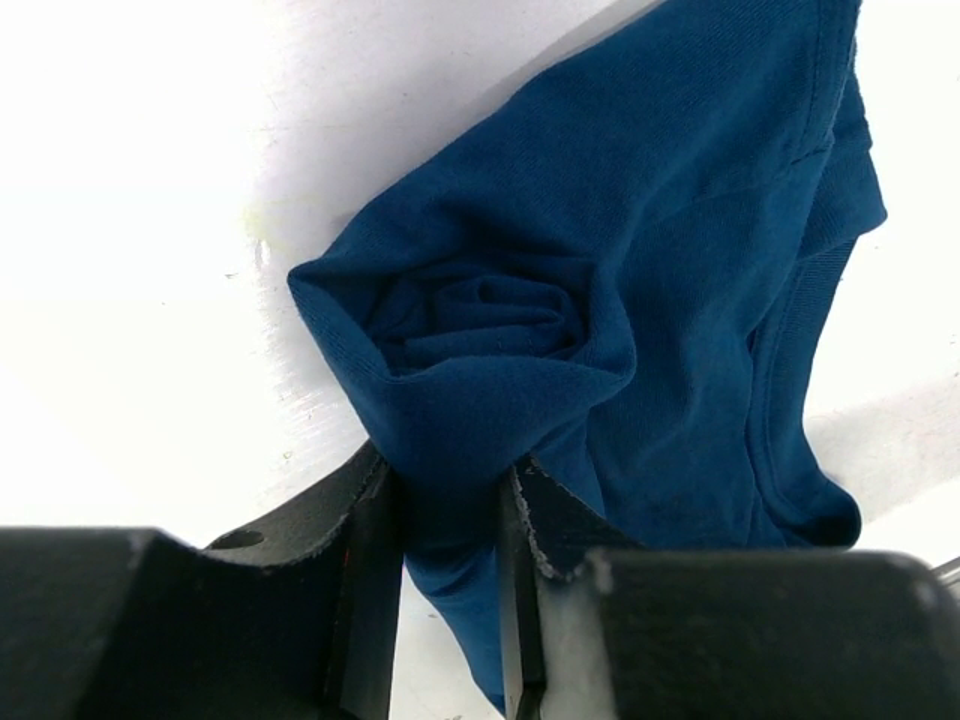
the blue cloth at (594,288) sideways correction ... right by 3.3 centimeters
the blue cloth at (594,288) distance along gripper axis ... 2.1 centimeters
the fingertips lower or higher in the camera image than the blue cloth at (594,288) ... lower
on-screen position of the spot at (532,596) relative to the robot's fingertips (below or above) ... below
